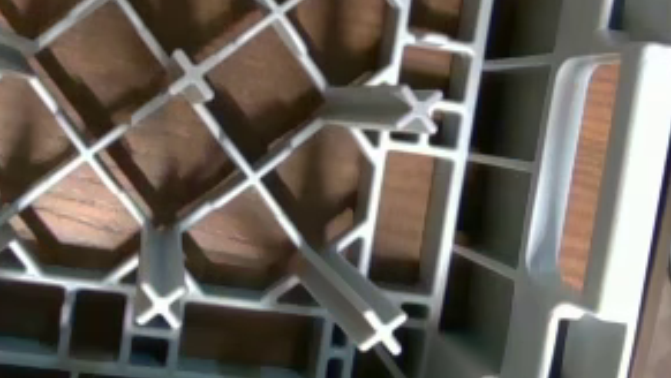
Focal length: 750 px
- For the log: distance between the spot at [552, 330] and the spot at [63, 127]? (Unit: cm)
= 15.4
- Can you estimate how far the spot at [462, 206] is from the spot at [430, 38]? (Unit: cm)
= 6.1
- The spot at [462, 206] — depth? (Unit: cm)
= 27.4
